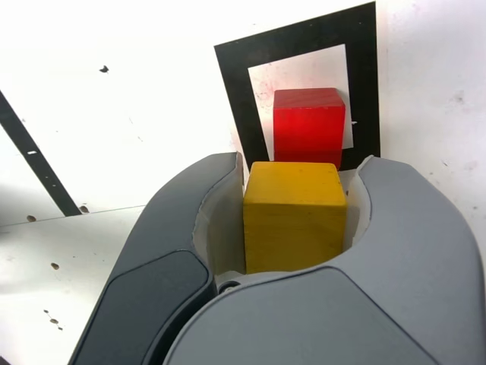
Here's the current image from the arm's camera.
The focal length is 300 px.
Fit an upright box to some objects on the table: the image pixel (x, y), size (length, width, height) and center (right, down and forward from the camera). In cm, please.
- red cube: [308, 124], [3.9, 3.7, 4.0], [4.0, -3.8, 18.9] cm

